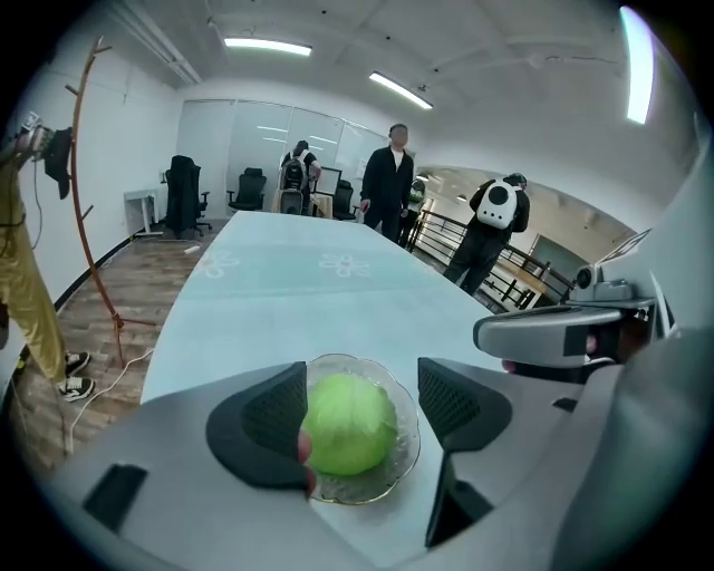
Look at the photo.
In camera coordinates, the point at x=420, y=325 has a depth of thirty-four centimetres.
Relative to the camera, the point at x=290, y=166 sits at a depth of one hundred ninety-two centimetres.
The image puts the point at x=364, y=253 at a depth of sixty-three centimetres.
